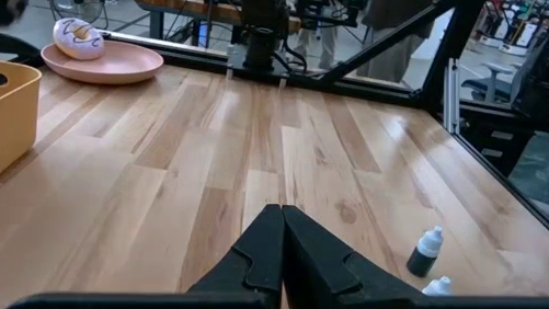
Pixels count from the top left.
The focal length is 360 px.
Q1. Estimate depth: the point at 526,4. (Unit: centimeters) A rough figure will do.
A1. Maybe 290 centimeters.

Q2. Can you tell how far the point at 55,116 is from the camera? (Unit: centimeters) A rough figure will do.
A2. Estimated at 44 centimeters.

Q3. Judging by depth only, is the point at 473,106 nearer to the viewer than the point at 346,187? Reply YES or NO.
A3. NO.

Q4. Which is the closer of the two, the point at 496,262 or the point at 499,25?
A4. The closer one is the point at 496,262.

